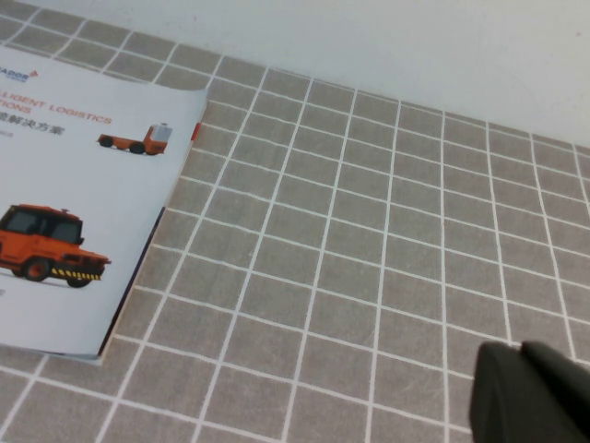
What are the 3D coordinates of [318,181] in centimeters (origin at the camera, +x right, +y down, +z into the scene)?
(2.2, -4.5, 48.1)

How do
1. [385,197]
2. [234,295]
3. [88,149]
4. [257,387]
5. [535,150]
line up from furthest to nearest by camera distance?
[535,150]
[385,197]
[88,149]
[234,295]
[257,387]

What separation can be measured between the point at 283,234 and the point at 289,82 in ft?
0.71

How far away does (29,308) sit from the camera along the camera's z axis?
341 millimetres

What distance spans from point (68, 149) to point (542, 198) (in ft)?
1.37

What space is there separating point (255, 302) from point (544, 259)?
9.83 inches

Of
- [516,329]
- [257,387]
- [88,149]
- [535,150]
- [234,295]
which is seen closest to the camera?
[257,387]

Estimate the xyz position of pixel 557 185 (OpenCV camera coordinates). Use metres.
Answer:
(0.254, -0.047, 0.542)

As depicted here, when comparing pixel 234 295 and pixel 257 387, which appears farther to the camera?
pixel 234 295

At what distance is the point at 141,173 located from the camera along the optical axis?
0.44m

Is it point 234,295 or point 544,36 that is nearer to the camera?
point 234,295

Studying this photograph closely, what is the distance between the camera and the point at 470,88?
57.3 cm

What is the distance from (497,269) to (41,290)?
0.33m

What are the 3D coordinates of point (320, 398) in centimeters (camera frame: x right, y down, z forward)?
(1.6, 10.0, 34.0)

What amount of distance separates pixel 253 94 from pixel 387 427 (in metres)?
0.35

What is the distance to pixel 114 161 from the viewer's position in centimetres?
44.7

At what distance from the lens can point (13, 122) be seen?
455 millimetres

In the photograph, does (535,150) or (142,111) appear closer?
(142,111)

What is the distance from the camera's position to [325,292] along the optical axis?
1.306 feet

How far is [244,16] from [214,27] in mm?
35

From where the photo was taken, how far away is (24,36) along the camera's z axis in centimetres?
54.3

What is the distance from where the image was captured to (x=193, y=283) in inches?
15.00

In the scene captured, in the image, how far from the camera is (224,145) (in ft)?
1.61
